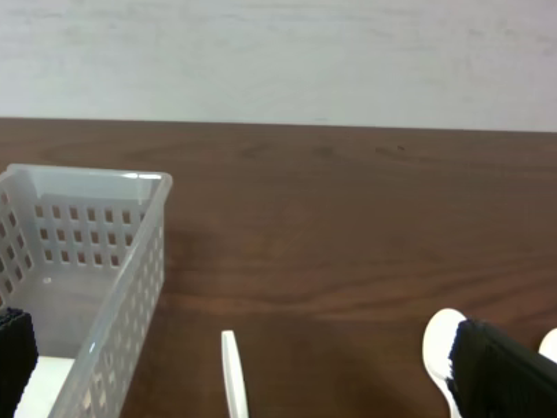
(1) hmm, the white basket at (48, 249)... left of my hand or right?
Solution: Left
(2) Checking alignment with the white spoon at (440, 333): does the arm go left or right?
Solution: Right
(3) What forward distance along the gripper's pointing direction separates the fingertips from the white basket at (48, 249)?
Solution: Roughly 22.6 cm
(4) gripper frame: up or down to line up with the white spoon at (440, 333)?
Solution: Down
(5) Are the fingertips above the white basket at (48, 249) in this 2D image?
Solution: No
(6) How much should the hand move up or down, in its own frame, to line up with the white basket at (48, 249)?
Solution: 12.0 cm down
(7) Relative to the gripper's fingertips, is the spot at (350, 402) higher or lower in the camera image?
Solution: Lower
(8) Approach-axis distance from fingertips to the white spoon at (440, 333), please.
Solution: Roughly 16.4 cm
